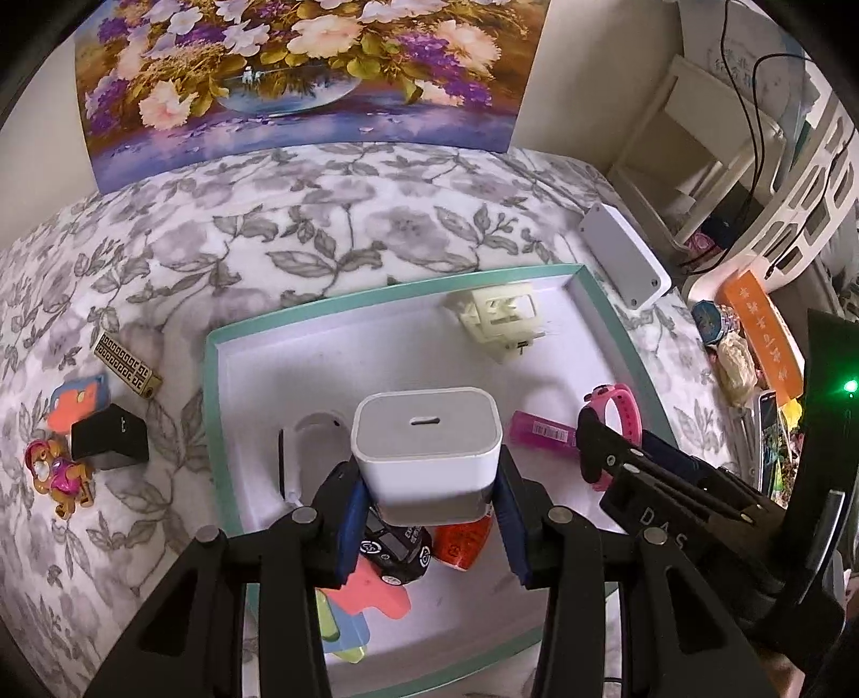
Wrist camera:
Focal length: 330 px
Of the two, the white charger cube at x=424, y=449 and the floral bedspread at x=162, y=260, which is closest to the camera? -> white charger cube
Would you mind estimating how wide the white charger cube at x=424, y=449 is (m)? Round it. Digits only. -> 0.04
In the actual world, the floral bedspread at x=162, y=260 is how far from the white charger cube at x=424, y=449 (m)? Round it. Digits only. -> 0.29
